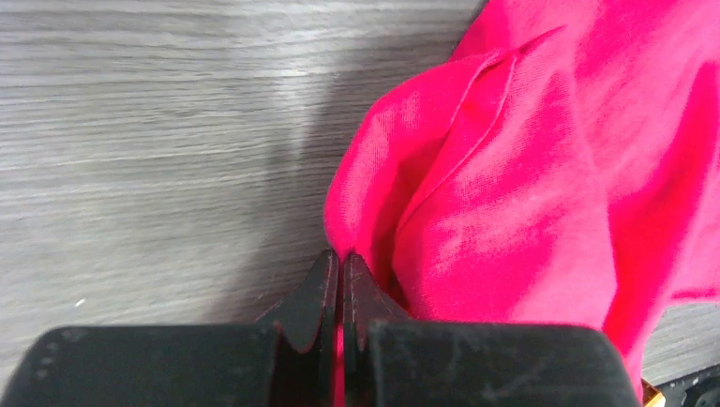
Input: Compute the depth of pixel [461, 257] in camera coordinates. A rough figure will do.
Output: 14cm.
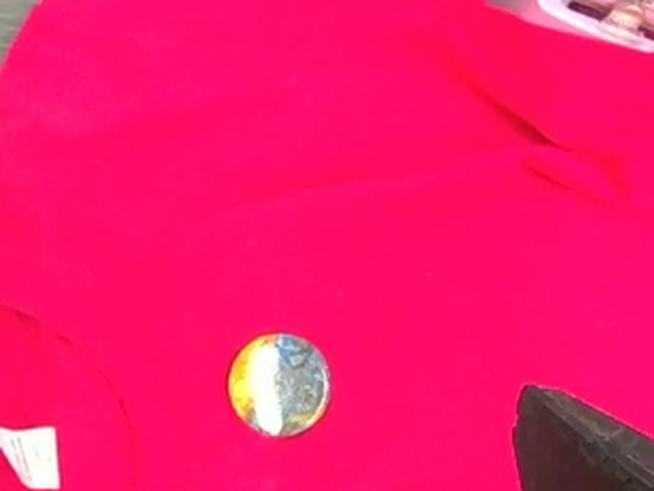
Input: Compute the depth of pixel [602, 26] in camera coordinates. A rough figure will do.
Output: 42cm.
